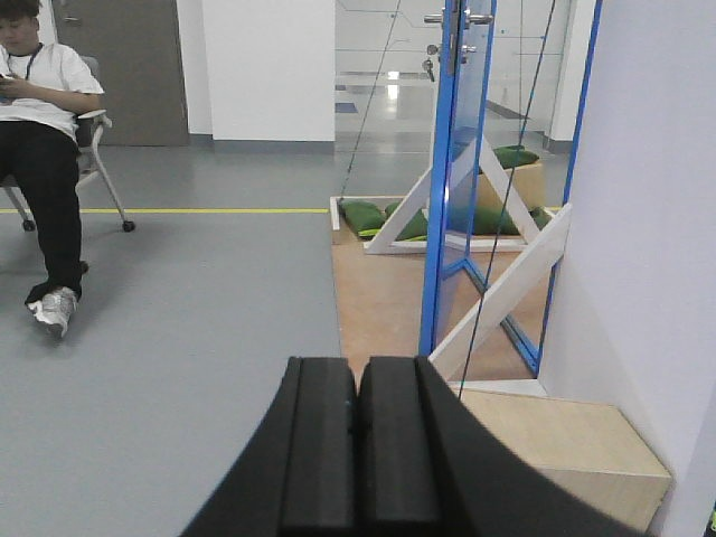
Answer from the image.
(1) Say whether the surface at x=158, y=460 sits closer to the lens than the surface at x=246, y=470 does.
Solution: no
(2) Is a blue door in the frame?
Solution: yes
